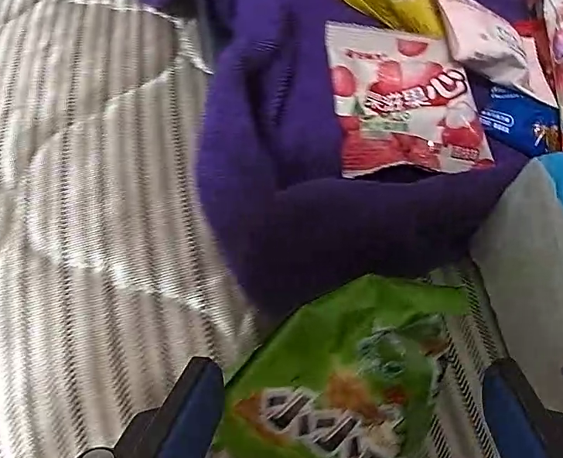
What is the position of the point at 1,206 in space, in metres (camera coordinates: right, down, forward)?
(-0.110, -0.009, 0.162)

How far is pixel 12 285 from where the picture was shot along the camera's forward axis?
0.487 ft

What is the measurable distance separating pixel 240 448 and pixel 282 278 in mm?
51

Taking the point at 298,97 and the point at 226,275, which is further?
the point at 298,97

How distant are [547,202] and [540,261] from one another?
0.064ft

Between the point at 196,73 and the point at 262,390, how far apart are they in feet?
0.468

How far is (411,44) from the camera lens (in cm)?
19.3

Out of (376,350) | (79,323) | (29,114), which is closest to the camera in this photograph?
(376,350)

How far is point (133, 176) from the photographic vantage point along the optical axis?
0.174 m

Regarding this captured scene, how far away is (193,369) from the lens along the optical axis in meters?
0.110

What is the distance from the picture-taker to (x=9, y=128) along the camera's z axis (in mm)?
179

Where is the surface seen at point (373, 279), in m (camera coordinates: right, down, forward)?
(0.024, 0.013, 0.124)

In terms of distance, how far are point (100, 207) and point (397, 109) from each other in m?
0.121

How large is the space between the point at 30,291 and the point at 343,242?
108 mm

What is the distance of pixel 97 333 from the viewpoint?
0.145m

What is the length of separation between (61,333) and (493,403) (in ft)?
0.429

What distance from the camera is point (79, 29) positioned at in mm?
212

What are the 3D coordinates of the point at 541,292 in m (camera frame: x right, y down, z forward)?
(0.080, 0.020, 0.131)

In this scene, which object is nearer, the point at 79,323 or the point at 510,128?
the point at 79,323

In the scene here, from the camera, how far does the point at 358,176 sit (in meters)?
0.168

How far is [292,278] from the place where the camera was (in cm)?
13.9

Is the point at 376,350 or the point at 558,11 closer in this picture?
the point at 376,350

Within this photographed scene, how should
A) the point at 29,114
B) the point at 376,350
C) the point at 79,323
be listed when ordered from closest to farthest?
the point at 376,350, the point at 79,323, the point at 29,114
